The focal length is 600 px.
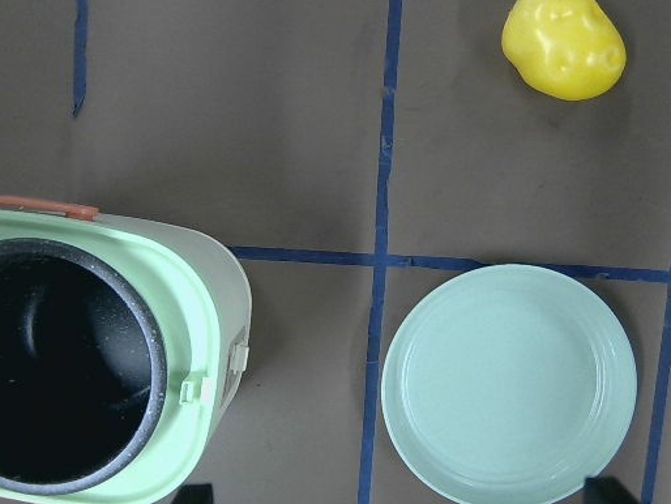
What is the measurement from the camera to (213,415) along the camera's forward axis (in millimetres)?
348

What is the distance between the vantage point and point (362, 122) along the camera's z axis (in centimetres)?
48.3

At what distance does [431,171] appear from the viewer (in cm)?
48.4

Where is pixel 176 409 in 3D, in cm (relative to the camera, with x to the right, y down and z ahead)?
(-8.8, 8.8, 33.7)

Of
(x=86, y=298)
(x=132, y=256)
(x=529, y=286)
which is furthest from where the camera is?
(x=529, y=286)

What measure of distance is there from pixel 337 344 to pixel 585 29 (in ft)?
0.986

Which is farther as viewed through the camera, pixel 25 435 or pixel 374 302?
pixel 374 302

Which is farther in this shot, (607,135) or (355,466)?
(355,466)

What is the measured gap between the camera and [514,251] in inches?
19.15

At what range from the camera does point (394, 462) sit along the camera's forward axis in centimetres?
50.6

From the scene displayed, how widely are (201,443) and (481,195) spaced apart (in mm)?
286

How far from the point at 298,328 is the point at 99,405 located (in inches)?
6.28

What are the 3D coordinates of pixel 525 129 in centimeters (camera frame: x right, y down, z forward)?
(15.1, -9.7, 47.7)

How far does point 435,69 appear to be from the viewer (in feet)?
1.563

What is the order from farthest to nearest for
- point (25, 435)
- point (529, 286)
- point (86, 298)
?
point (529, 286), point (86, 298), point (25, 435)

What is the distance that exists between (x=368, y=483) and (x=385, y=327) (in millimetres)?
137

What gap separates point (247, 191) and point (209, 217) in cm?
3.8

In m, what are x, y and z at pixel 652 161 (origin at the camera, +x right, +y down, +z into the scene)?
(0.252, -0.072, 0.475)

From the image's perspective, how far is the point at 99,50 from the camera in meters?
0.487

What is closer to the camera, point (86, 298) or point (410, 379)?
point (86, 298)

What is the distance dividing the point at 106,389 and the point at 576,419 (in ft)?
1.214

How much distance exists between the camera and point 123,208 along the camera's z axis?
497mm

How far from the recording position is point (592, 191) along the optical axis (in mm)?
479
